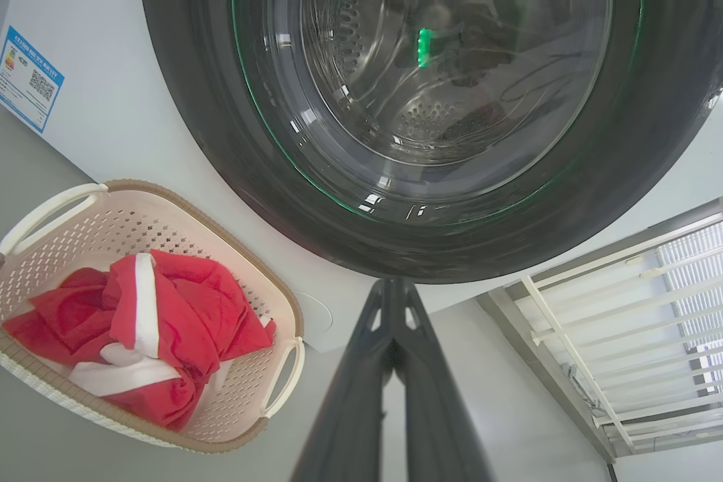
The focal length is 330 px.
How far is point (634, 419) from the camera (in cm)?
187.9
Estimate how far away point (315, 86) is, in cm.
35.9
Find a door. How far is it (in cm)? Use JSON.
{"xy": [634, 174], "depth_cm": 31.3}
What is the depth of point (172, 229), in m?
0.432
